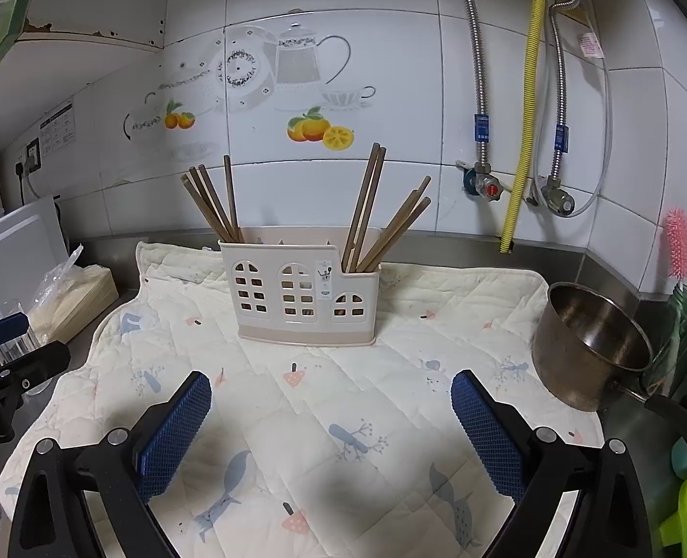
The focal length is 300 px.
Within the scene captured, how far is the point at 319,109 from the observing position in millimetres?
388

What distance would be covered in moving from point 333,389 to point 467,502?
0.19m

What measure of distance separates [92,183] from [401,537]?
30.66 inches

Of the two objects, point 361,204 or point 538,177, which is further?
point 538,177

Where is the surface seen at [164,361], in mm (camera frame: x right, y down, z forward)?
(-243, 110, 343)

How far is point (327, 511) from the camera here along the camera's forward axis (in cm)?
19.1

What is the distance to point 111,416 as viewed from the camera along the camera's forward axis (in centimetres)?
24.7

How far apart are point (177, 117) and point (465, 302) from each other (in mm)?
569

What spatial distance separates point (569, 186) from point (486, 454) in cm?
51.5

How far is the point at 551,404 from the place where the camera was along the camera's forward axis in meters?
0.27

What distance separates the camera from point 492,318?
431 mm

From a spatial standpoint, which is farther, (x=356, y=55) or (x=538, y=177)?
(x=538, y=177)

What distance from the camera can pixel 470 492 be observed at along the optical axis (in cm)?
19.7

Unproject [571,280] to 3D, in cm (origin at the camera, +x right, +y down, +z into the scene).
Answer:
(42.9, -0.1, 44.1)

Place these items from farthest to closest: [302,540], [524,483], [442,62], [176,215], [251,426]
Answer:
1. [176,215]
2. [442,62]
3. [251,426]
4. [302,540]
5. [524,483]

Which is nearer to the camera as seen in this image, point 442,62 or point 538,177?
point 442,62

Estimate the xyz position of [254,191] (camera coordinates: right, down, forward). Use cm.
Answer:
(-14.3, -14.2, 45.5)

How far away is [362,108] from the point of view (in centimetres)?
38.4

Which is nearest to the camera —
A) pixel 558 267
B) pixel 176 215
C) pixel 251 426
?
pixel 251 426

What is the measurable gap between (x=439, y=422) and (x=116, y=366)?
16.70 inches

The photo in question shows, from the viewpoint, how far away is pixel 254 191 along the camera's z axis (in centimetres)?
45.5

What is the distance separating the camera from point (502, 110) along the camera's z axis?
35.5cm

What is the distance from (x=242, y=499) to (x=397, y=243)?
39.1 centimetres
